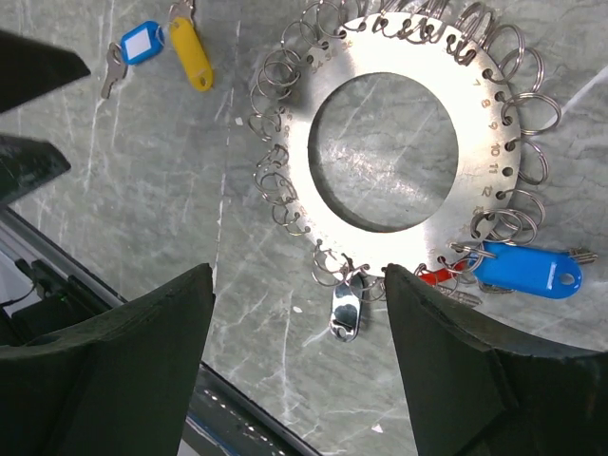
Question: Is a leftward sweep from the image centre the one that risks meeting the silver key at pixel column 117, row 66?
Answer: yes

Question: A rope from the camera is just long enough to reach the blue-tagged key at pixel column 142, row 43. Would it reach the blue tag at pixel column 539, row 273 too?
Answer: yes

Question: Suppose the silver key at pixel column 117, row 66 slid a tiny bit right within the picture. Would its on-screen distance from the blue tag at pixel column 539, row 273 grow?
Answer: no

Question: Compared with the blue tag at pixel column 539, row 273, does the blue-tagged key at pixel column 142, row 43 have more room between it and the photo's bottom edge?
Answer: yes

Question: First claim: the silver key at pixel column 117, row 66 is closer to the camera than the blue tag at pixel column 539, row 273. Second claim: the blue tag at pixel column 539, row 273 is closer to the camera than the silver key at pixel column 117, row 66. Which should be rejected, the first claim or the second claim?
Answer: the first claim

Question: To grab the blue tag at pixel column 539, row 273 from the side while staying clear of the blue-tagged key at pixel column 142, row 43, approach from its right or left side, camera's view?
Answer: right

